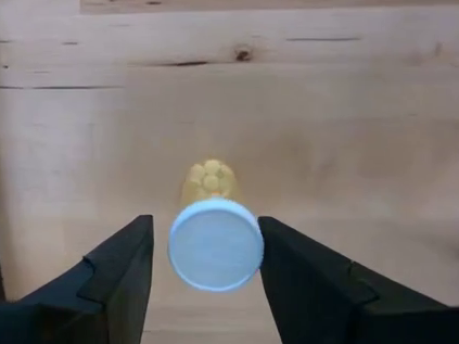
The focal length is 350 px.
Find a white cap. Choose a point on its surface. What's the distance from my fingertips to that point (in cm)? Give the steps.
Where the fingertips would meet: pixel (211, 233), depth ~ 11.0 cm
White cap: pixel (216, 240), depth ~ 9.6 cm
Ahead = object depth - fingertip depth = 9.6 - 11.0 = -1.4 cm
Right of the fingertips ~ 0.0 cm
Down from the fingertips ~ -0.1 cm
Total distance = sqrt(ahead**2 + right**2 + down**2) = sqrt((-1.4)**2 + 0.0**2 + (-0.1)**2) = 1.4 cm
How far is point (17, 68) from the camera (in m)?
0.143
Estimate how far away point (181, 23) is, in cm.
13.6
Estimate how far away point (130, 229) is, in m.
0.092
